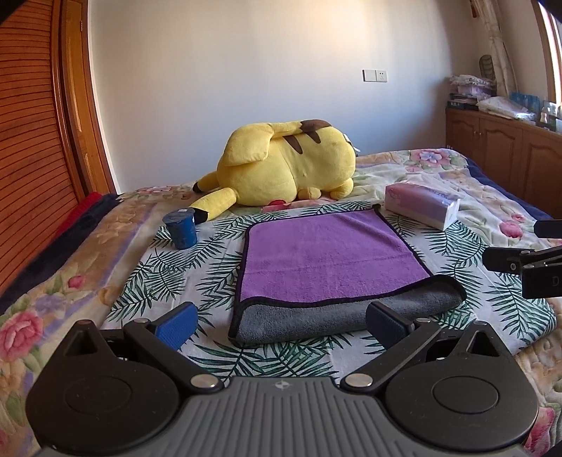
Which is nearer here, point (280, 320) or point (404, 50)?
point (280, 320)

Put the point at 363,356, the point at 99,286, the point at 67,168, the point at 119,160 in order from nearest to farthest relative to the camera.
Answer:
the point at 363,356
the point at 99,286
the point at 67,168
the point at 119,160

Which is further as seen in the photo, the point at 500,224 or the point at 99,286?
the point at 500,224

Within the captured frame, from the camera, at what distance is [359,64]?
1.36 m

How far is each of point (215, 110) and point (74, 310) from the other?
4.876ft

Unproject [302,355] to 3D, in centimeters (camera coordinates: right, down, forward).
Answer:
(2.1, 12.1, 26.7)

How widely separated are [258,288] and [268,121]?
4.747ft

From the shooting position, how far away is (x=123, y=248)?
21.18 inches

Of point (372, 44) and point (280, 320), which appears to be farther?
point (372, 44)

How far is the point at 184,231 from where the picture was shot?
483 mm

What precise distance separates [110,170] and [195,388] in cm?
201.3

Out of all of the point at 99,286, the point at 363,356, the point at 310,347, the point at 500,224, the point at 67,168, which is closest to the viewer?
the point at 363,356

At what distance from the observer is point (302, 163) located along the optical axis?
0.67 m

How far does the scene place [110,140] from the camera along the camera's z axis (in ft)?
4.84

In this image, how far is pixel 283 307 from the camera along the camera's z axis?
311 mm

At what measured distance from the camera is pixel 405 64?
134.1 cm

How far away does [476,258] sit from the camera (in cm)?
36.6

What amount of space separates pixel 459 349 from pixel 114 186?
2057 millimetres

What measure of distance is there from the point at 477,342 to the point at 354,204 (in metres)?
0.55

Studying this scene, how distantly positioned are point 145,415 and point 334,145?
2.309 ft

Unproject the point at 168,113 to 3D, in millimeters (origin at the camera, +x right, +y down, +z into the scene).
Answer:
(-753, -856, 1445)

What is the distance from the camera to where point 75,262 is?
1.534 feet

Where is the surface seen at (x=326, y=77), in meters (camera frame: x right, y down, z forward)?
(0.275, -1.055, 1.411)
